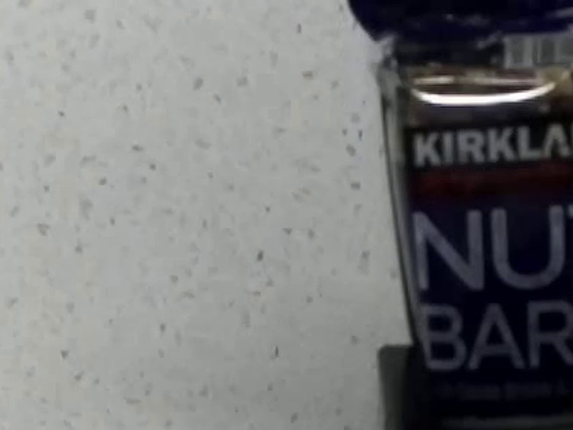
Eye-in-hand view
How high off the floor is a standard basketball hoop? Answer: A standard basketball hoop is 10 feet, or about 3.05 metres, off the floor.
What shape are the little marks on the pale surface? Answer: Small and irregular
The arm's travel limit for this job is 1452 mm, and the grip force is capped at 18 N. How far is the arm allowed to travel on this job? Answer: The arm is allowed to travel up to 1452 mm.
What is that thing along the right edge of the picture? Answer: It looks like a packaged Kirkland nut bar, partly cut off by the edge of the picture.
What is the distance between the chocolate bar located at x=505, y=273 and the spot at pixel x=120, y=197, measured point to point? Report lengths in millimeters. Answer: 180 millimetres
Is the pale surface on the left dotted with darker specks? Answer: Yes, darker specks are scattered all over it.
